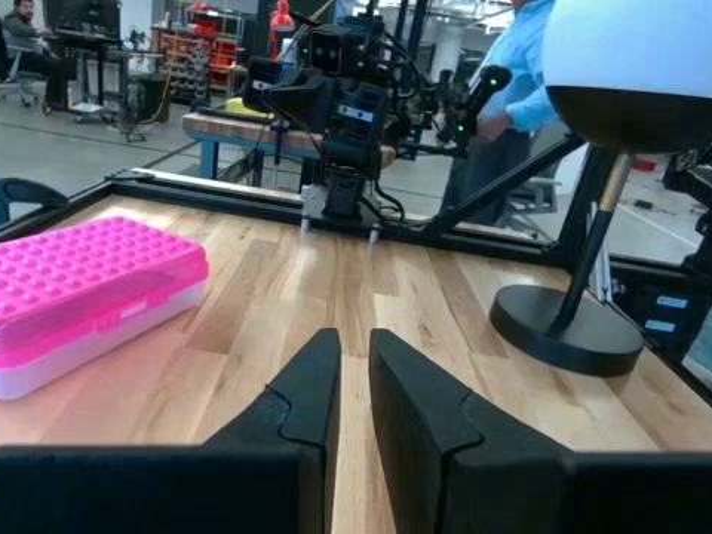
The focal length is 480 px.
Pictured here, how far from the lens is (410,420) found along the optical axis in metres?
0.076

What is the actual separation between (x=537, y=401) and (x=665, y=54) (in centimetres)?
31.1

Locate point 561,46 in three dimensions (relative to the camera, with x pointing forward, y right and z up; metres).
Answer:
(0.473, 0.194, 0.210)

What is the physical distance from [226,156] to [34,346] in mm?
2099

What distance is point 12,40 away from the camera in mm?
4188

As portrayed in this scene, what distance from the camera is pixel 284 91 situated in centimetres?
50.3

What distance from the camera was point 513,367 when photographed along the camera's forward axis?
0.474 meters

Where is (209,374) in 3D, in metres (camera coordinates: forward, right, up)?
(0.374, -0.117, -0.086)

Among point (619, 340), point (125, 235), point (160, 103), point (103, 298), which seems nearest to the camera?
point (103, 298)

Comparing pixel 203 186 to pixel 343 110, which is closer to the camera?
pixel 343 110

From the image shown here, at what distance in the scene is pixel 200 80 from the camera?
4.774m

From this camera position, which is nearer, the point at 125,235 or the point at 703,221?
the point at 125,235

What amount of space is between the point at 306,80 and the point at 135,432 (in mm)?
415

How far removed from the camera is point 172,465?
0.105 ft

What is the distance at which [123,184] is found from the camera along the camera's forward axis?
728mm

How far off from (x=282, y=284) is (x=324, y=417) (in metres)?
0.492

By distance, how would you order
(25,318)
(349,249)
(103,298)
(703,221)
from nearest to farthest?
1. (25,318)
2. (103,298)
3. (349,249)
4. (703,221)

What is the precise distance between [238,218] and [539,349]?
1.522 ft

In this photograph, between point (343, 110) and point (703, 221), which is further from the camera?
point (703, 221)

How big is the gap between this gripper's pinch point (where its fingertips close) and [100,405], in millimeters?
287

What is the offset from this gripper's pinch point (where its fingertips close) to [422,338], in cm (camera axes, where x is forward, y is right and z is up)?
(38.4, 6.5, -5.3)

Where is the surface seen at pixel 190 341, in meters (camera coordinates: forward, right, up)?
(0.409, -0.145, -0.065)

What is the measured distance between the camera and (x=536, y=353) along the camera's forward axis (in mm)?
499

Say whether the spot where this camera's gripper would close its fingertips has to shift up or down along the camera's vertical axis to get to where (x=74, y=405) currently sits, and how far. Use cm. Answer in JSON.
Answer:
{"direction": "down", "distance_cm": 7.6}

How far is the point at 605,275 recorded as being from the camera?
70.5 cm

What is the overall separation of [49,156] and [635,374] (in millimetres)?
4335

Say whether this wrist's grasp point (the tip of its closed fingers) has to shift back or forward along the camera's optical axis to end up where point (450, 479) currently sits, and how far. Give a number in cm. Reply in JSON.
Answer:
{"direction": "back", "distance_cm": 4.8}
